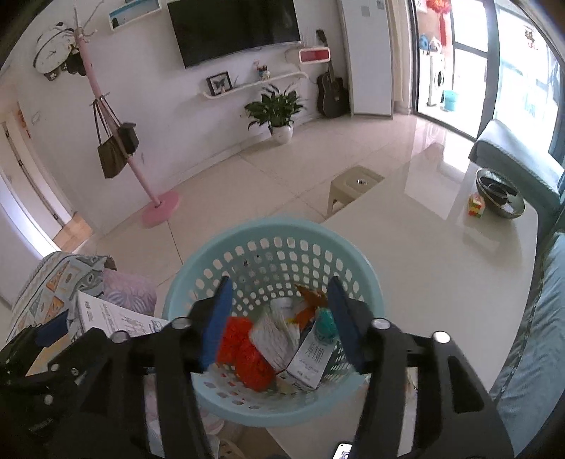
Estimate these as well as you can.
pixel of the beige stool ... (353, 187)
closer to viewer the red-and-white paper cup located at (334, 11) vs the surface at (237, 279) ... Not in frame.
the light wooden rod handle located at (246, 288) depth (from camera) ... Light wooden rod handle not found.
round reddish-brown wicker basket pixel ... Round reddish-brown wicker basket not visible.
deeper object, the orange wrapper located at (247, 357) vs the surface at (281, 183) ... The surface at (281, 183).
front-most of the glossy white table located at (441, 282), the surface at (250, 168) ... The glossy white table located at (441, 282).
